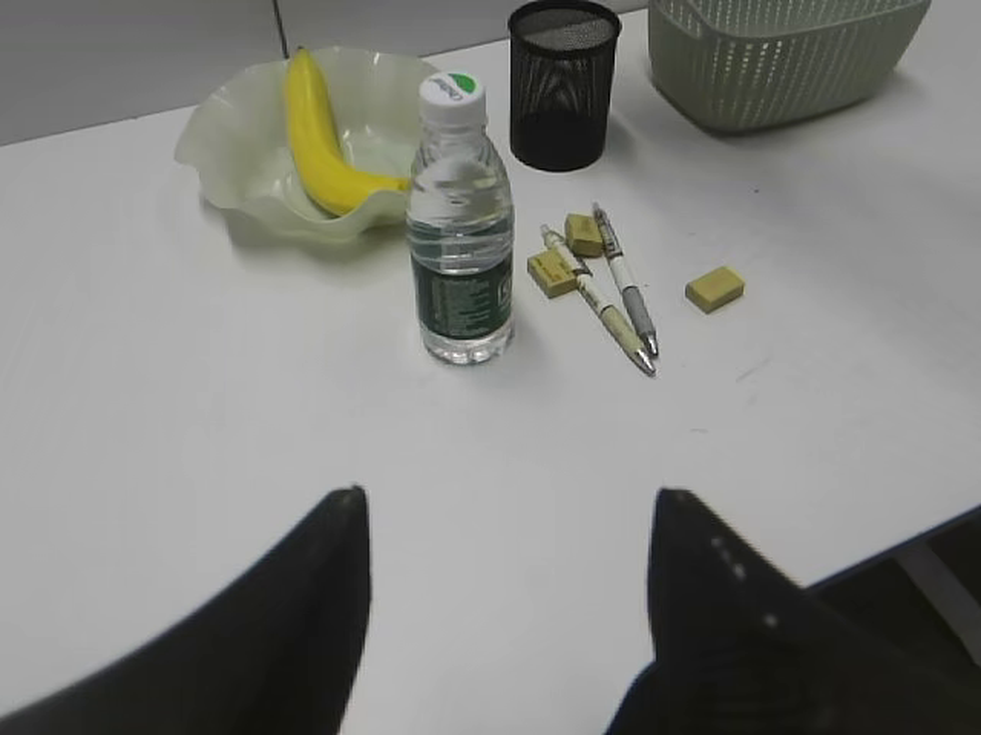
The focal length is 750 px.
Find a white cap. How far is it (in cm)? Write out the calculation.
Location: (451, 95)
Opposite edges: (420, 99), (485, 99)
Size in the image = 485 − 420 = 65 px
Actual size ≈ 2.9 cm
Depth = focal length × actual size ÷ size in the image = 750 × 2.9 ÷ 65 = 33.5 cm
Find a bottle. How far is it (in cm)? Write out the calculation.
Location: (462, 213)
Opposite edges: (406, 218), (512, 218)
Size in the image = 512 − 406 = 106 px
Actual size ≈ 5.5 cm
Depth = focal length × actual size ÷ size in the image = 750 × 5.5 ÷ 106 = 38.9 cm
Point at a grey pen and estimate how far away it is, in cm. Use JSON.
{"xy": [632, 297], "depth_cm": 48.5}
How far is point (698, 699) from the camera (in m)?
0.096
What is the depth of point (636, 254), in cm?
51.9
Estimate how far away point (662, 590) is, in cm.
11.0
